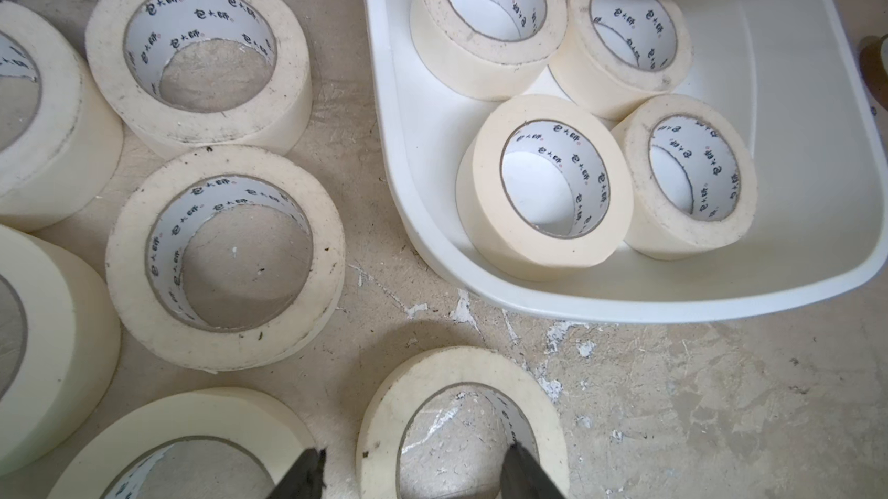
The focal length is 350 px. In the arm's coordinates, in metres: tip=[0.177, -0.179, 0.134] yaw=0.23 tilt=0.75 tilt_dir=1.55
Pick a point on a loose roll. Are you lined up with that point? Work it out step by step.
Loose roll: pixel (459, 376)
Going straight down, the gripper lands at: (381, 422)
Error right in the image ≈ 0.042 m
Error up in the image ≈ 0.021 m
Image right, in the arm's axes = (cos(yaw), sin(yaw)) = (cos(0.23), sin(0.23)) = (0.974, 0.228)
Image up, in the arm's axes = (-sin(yaw), cos(yaw)) = (-0.228, 0.974)
Move = error right * image right + error up * image up = 0.042 * (0.974, 0.228) + 0.021 * (-0.228, 0.974) = (0.036, 0.030) m
Target = tip + move = (0.177, -0.179) + (0.036, 0.030) = (0.213, -0.149) m
Distance to move = sqrt(0.036^2 + 0.030^2) = 0.047 m
Lined up (within 0.02 m)? 0.047 >= 0.02, so no
